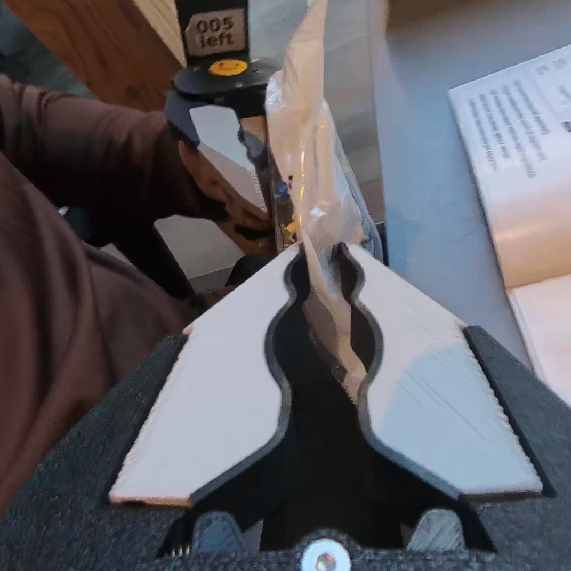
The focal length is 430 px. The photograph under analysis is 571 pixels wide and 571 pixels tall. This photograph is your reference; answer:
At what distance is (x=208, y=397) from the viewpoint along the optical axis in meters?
0.081

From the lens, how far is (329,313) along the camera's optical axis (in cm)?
13.5

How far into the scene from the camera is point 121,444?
0.073 m

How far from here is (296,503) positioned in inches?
11.06

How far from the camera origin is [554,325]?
0.182 metres

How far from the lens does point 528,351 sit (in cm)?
18.4

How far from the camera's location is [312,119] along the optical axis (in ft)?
0.435

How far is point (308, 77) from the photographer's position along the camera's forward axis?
0.134m

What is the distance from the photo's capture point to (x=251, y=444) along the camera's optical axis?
0.232ft

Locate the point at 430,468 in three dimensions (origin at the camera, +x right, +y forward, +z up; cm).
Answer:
(2.3, 6.4, -2.9)
